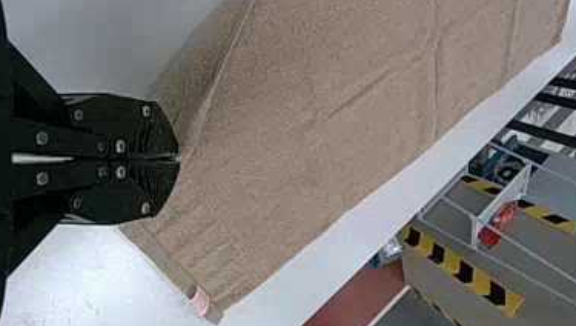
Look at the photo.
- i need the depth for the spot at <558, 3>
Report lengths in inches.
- The spot at <558, 3> has a depth from the camera of 22.3 inches.
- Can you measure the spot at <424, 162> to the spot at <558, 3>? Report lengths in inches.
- The actual distance between the spot at <424, 162> and the spot at <558, 3> is close to 14.8 inches.
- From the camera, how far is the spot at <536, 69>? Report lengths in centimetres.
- From the viewpoint of this photo, the spot at <536, 69> is 63.6 centimetres away.
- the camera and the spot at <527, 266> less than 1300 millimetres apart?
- Nope.
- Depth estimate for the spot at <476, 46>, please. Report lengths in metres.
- Looking through the camera, the spot at <476, 46> is about 0.477 metres away.
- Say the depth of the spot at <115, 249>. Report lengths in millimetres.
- The spot at <115, 249> lies at roughly 288 millimetres from the camera.
